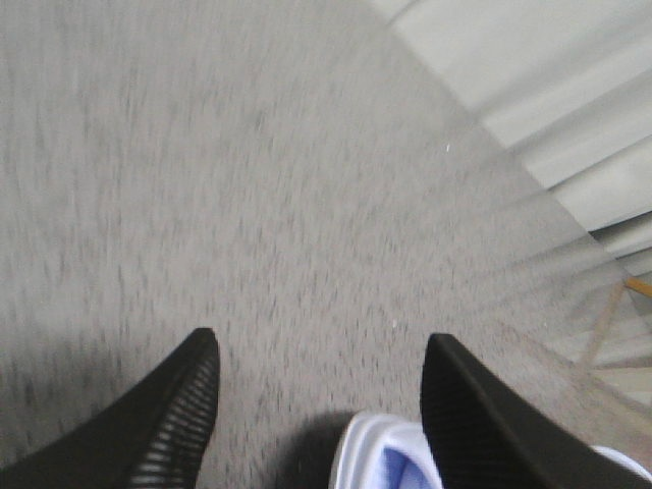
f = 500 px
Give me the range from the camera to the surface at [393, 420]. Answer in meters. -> approx. 0.21m
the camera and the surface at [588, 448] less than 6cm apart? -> no
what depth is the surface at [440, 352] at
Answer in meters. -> approx. 0.10m
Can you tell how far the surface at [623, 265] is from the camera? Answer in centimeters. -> approx. 92cm
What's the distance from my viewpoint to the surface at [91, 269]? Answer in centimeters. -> approx. 17cm
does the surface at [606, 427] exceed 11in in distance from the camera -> yes
